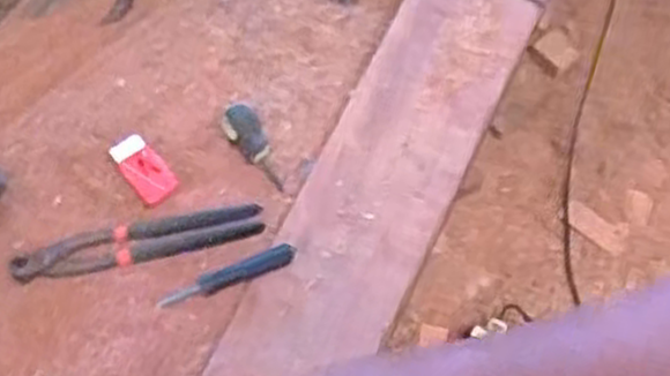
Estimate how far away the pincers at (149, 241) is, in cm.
82.8
